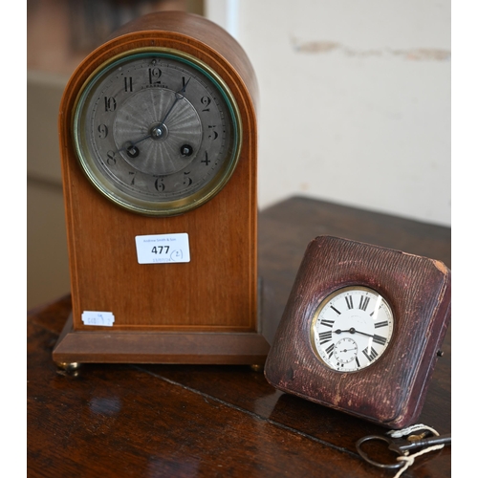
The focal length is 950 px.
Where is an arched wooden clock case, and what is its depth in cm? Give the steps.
Pixel: (213, 229)
Edge pixels: (159, 361), (176, 11)
Span in the image = √((176 - 159)² + (361 - 11)²) = 350 px
Actual span ≈ 24.1 cm
Depth = focal length · actual span / span in the image = 950 · 24.1 / 350 = 65.4 cm
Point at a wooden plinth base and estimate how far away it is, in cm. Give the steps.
Pixel: (160, 346)
Edge pixels: (54, 346), (267, 348)
Span in the image = √((267 - 54)² + (348 - 346)²) = 213 px
Actual span ≈ 14.6 cm
Depth = focal length · actual span / span in the image = 950 · 14.6 / 213 = 65.1 cm
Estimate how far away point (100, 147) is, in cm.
63.4
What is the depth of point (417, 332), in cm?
57.8
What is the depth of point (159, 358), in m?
0.657
